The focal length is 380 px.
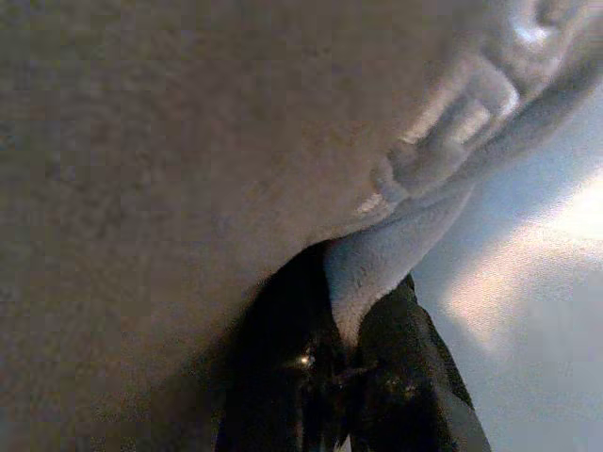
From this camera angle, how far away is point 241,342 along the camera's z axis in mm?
66

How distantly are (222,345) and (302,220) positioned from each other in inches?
1.06

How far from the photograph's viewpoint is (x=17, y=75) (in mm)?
55

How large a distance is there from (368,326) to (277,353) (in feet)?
0.05

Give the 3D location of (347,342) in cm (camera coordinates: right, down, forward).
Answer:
(0.8, 2.0, 6.3)

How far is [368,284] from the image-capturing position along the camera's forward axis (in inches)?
2.55

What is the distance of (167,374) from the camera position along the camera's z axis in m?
0.06

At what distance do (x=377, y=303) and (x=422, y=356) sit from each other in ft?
0.04

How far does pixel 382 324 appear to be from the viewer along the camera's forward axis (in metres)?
0.06

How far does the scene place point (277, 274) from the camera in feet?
0.22

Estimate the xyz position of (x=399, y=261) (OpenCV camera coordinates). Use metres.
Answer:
(0.017, 0.007, 0.066)

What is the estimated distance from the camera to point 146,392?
6.4cm

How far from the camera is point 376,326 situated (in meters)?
0.06

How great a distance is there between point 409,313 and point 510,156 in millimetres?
32

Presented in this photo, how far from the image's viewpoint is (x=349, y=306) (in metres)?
0.06

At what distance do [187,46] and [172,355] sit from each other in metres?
0.05

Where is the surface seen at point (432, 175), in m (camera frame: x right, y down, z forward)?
(0.022, -0.008, 0.064)
